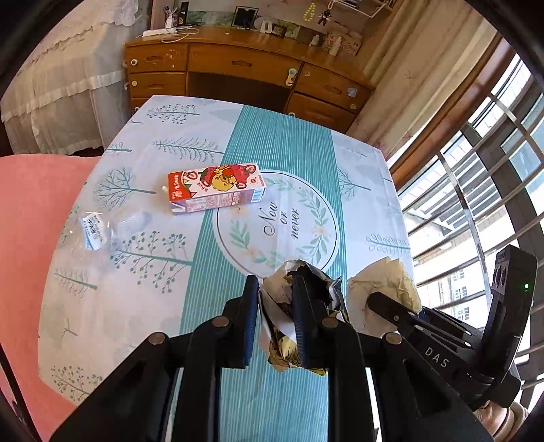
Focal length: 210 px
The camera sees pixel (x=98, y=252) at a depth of 22 cm.
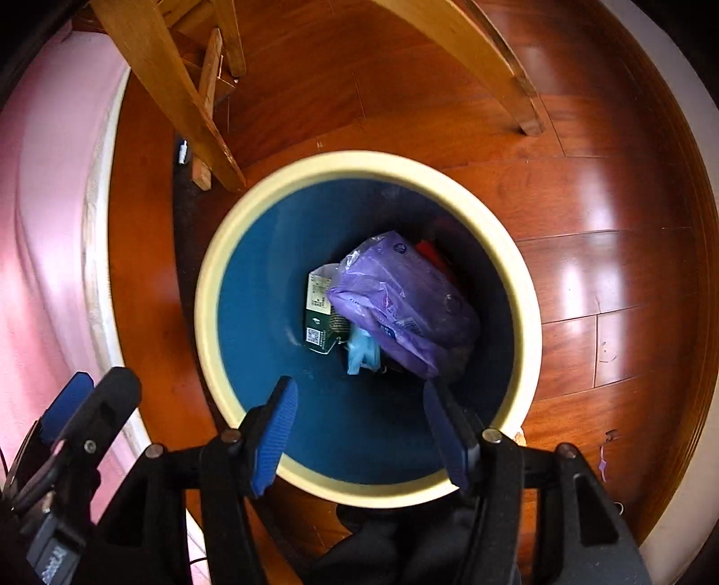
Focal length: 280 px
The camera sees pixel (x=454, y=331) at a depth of 25 cm.
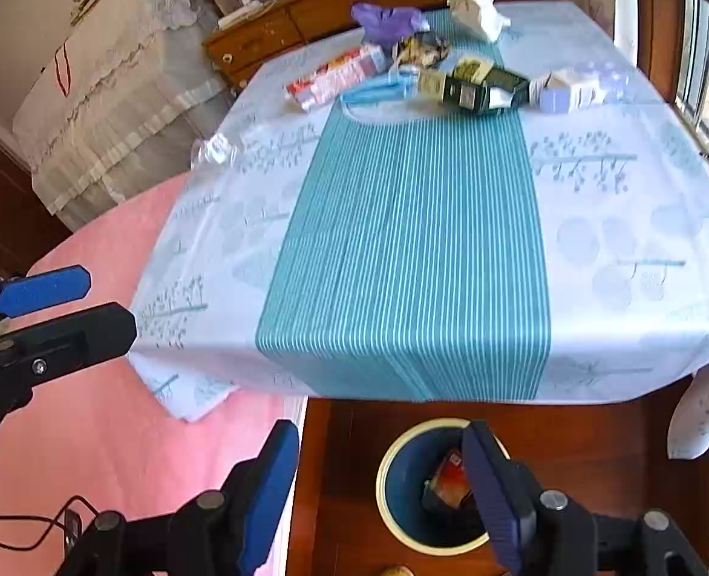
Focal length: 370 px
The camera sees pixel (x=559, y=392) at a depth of 28 cm.
